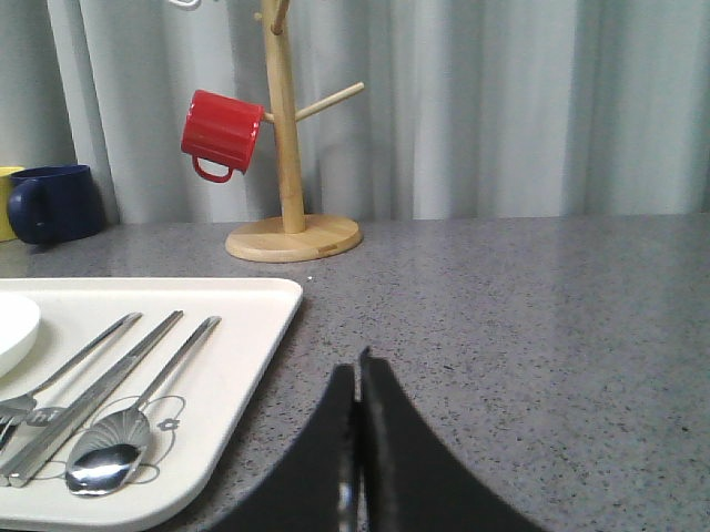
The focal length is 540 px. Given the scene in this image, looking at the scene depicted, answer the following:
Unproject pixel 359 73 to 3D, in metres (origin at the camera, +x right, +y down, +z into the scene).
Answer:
(0.010, -0.206, 0.629)

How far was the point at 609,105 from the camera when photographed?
24.48 inches

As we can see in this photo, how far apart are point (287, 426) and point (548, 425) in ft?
0.445

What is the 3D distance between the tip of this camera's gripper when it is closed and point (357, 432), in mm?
29

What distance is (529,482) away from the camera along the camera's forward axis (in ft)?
0.804

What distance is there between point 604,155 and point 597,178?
28 millimetres

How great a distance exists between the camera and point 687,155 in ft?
2.024

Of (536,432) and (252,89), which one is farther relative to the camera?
(252,89)

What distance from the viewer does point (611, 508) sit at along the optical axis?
0.229 meters

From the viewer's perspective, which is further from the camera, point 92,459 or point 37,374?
point 37,374

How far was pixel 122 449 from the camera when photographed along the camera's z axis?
0.876 feet

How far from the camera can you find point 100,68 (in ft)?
2.170

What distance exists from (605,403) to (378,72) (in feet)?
1.509

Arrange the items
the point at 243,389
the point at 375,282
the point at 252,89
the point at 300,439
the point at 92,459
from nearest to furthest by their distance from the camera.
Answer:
the point at 300,439
the point at 92,459
the point at 243,389
the point at 375,282
the point at 252,89

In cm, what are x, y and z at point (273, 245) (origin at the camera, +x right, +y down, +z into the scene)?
(-8.1, -0.8, 56.3)

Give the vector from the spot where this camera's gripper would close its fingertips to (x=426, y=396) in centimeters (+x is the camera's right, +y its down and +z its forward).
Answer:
(4.0, 5.0, 19.6)

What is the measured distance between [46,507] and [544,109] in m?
0.585

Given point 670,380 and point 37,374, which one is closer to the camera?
point 670,380

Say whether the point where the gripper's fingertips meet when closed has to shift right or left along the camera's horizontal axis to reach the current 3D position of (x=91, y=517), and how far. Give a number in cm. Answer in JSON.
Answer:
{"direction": "left", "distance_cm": 10.7}

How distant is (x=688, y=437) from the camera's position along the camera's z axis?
0.268 m

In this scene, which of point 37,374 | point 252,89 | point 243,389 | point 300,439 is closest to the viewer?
point 300,439

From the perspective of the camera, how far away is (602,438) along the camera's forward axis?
271 mm

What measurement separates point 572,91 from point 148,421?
545 mm

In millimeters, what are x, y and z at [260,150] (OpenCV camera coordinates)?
(-113, -128, 679)

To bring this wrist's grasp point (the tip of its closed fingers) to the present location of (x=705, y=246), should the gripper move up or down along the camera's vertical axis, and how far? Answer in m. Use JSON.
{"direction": "up", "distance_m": 0.038}

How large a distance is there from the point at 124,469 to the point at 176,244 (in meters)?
0.383

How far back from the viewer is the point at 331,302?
0.445 meters
